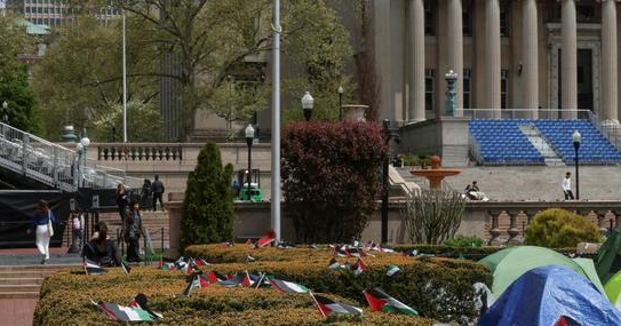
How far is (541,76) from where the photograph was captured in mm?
74973

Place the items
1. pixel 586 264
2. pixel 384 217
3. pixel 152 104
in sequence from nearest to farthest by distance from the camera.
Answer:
pixel 586 264 → pixel 384 217 → pixel 152 104

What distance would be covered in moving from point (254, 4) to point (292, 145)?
25.1 m

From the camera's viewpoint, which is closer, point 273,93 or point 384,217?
point 273,93

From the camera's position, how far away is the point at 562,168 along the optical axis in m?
57.2

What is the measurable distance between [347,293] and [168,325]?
8936 millimetres

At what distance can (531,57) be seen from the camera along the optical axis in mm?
71928

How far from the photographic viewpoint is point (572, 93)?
71457mm

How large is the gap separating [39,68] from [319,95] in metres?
14.8

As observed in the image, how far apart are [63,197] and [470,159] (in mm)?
20159

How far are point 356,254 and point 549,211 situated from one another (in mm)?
11985

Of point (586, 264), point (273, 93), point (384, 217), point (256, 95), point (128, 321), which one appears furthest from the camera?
point (256, 95)

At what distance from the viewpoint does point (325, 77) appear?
69382mm

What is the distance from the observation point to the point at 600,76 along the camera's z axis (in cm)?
7460

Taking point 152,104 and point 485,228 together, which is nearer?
point 485,228

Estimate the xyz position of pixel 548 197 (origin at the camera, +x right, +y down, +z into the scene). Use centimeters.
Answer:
(866, 125, 5308)

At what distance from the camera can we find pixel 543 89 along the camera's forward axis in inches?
2957

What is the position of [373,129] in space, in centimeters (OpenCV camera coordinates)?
(163, -86, 3792)

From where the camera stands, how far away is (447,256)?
81.2 feet

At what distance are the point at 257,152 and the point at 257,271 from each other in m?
41.0

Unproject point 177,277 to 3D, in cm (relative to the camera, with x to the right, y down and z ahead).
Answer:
(-143, 123, 1593)

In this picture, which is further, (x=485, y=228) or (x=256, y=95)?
(x=256, y=95)

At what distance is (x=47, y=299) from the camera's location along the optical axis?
13416 millimetres
